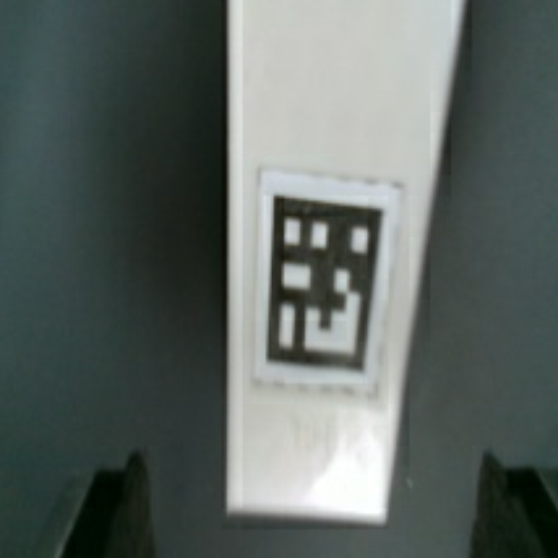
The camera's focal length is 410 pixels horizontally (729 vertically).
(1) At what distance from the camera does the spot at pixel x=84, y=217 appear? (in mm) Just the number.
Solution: 122
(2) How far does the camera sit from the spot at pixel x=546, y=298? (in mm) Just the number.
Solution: 128
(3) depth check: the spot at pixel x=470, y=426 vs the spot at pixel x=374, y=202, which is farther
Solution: spot at pixel x=470, y=426
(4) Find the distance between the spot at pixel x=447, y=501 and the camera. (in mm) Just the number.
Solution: 149
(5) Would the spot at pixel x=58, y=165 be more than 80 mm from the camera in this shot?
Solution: Yes.
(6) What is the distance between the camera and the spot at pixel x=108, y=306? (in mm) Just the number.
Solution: 129
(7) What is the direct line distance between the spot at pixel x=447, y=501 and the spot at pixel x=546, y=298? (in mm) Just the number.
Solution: 52
